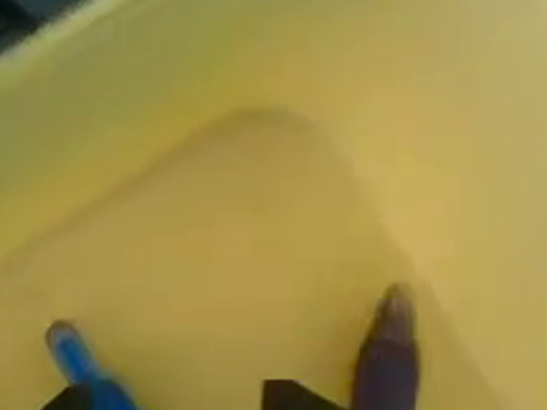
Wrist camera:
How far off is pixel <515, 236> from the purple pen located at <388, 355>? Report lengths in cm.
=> It comes to 3.1 cm.
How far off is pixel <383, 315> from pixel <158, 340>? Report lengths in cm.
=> It comes to 4.0 cm.
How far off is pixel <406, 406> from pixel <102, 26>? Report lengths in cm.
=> It comes to 8.8 cm.
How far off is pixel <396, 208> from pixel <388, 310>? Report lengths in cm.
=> It comes to 1.8 cm.
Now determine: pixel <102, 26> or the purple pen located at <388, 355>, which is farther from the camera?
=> Looks like the purple pen located at <388, 355>.
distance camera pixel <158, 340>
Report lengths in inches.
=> The depth is 5.7 in.
